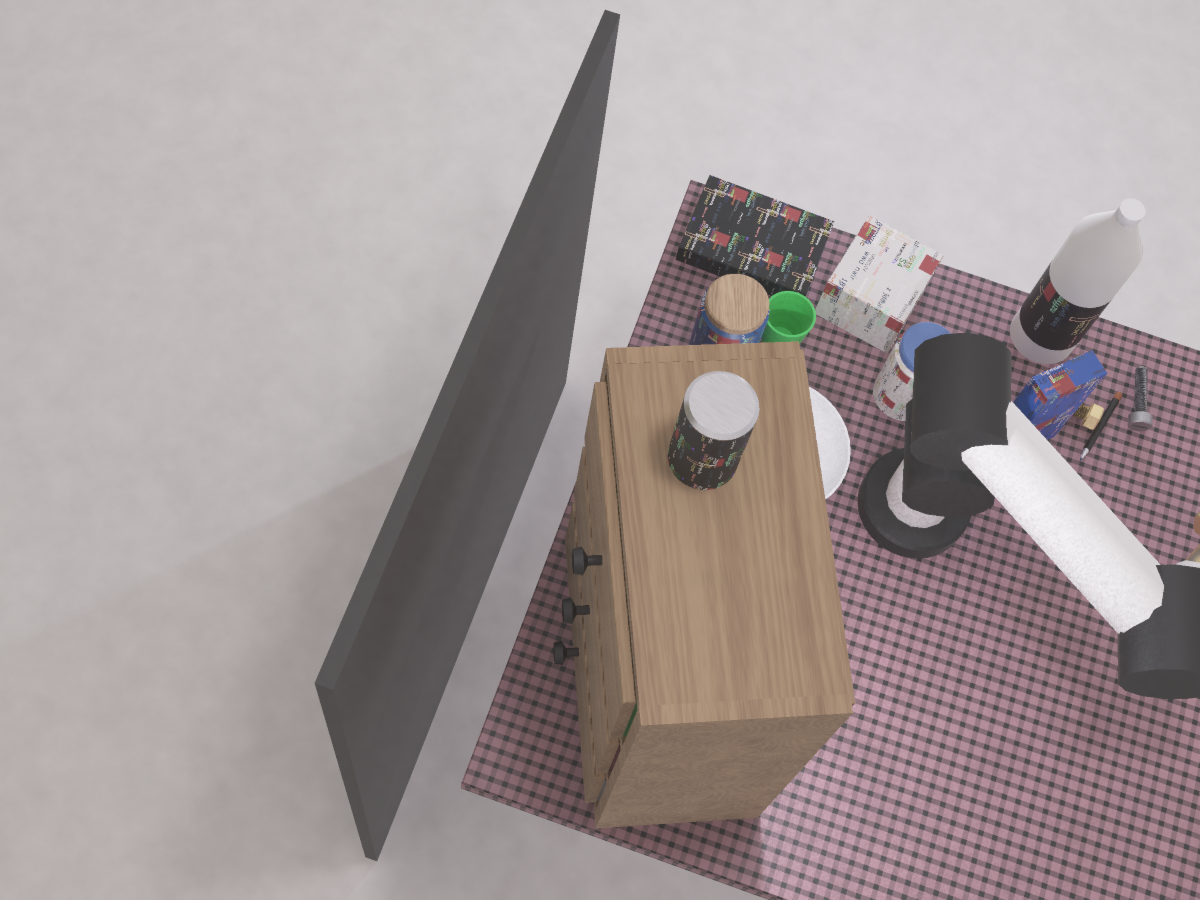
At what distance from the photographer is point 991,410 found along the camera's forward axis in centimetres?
168.7

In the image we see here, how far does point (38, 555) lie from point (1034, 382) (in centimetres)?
166.9

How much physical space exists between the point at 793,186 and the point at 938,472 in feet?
4.60

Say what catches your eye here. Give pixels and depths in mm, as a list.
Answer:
- pen (1101, 424): 2079 mm
- box (878, 283): 2049 mm

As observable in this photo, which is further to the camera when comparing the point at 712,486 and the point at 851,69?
the point at 851,69

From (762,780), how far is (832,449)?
513 mm

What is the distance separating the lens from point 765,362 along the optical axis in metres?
1.54

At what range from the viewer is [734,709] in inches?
55.11

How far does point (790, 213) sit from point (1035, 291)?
0.34 m

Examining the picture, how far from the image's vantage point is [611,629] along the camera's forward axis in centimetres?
148.0

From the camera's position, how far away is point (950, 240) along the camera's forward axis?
308.0 centimetres

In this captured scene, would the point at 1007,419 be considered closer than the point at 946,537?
Yes

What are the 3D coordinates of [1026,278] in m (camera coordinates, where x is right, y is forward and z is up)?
(0.814, 3.060, 0.327)

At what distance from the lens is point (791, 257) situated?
2113mm

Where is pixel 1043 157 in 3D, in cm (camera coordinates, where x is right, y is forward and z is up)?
(87.9, 317.7, 58.0)

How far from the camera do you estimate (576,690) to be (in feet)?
6.13

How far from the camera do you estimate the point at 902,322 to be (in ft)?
6.66

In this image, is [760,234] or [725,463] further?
[760,234]
